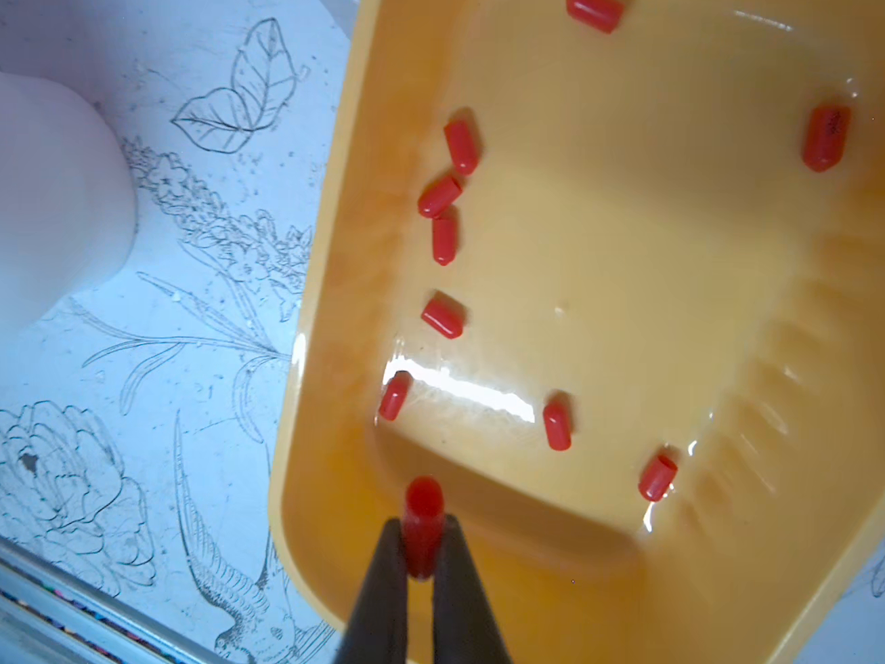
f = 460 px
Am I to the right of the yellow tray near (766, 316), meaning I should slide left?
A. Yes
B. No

B

